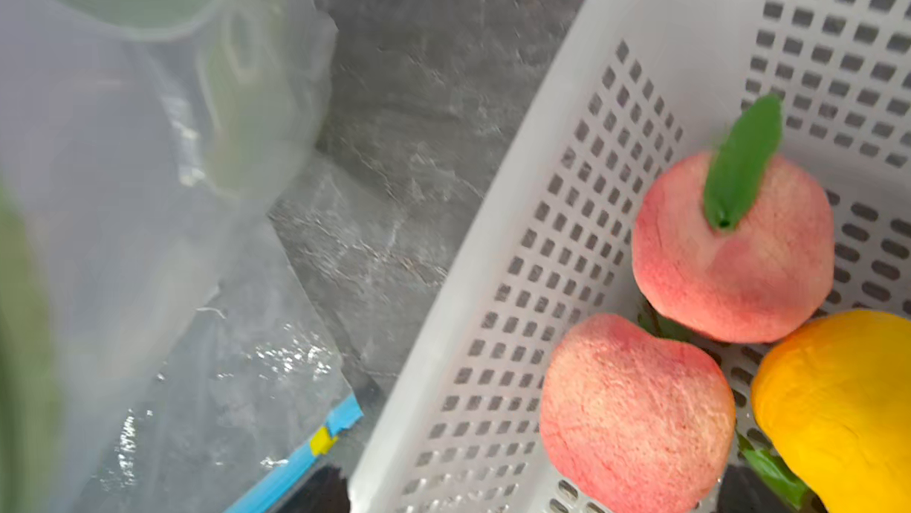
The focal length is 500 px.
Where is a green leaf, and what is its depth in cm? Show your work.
Pixel: (750, 146)
Opposite edges: (713, 227), (771, 94)
Size in pixels = sqrt((771 - 713)^2 + (227 - 94)^2) = 145 px
Actual size ≈ 4.9 cm
Depth = focal length * actual size / size in pixels = 500 * 4.9 / 145 = 16.9 cm
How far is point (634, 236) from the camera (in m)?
0.196
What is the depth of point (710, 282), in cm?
17.7
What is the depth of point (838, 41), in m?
0.179
